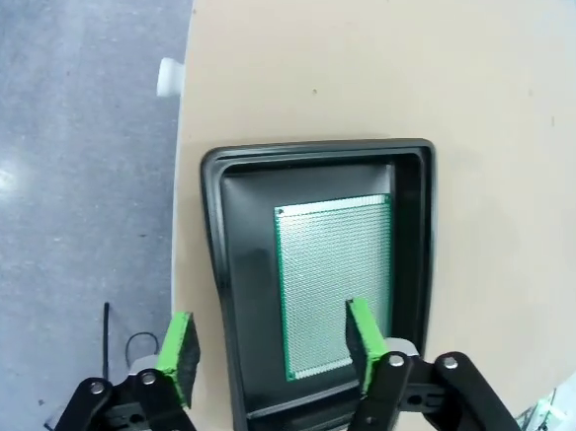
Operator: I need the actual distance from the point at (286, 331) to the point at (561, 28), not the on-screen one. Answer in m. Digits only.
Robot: 0.477
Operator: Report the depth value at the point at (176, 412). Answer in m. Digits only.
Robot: 0.079
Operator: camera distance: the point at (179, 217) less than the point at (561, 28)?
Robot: Yep
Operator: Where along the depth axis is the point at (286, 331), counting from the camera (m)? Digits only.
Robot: 0.218
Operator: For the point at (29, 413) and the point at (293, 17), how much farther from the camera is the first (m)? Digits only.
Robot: 0.729
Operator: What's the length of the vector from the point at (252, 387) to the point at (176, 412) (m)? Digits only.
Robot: 0.150
